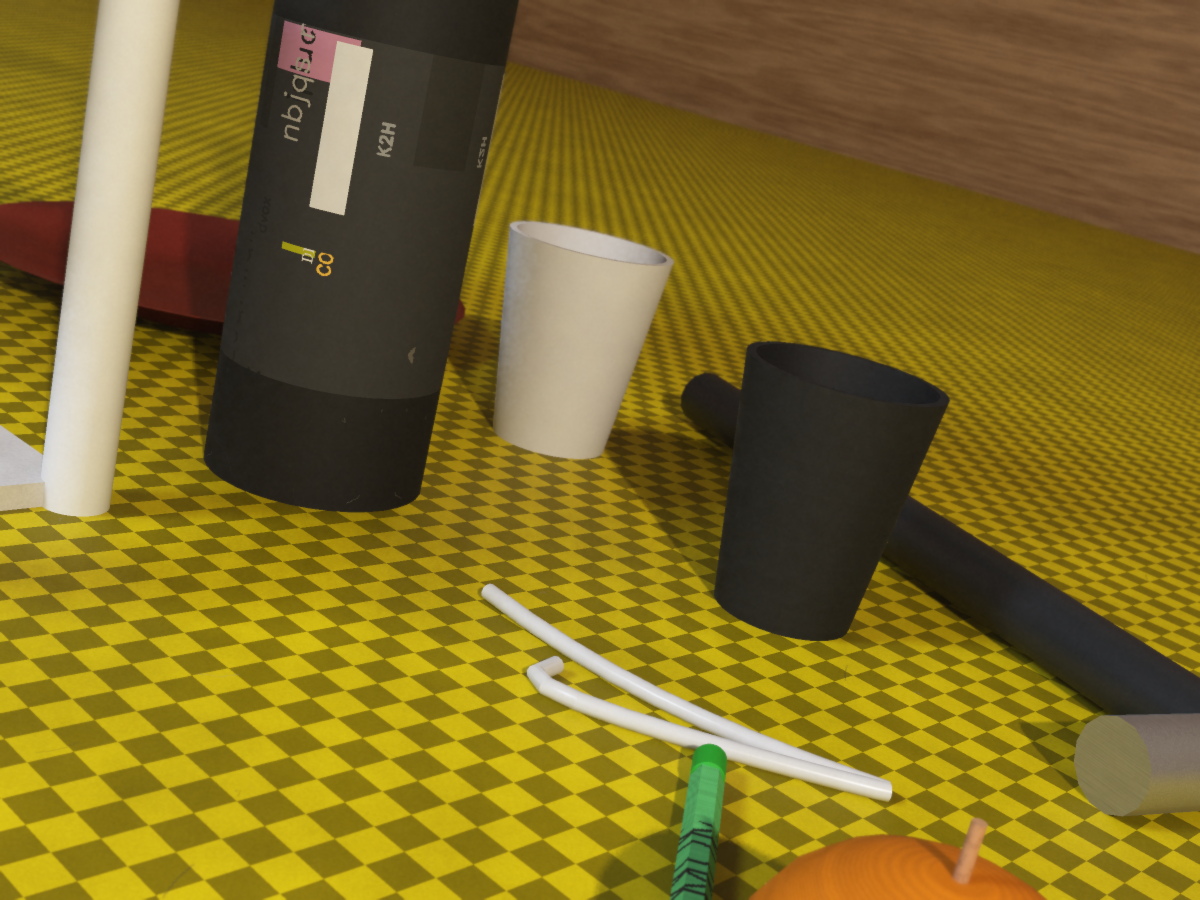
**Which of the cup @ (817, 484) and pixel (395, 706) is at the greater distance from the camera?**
The cup @ (817, 484).

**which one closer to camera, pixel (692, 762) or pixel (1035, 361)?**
Pixel (692, 762).

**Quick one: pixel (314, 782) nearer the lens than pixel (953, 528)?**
Yes.

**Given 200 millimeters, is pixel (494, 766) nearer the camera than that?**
No.

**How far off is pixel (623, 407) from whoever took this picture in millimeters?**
Approximately 700 millimeters.

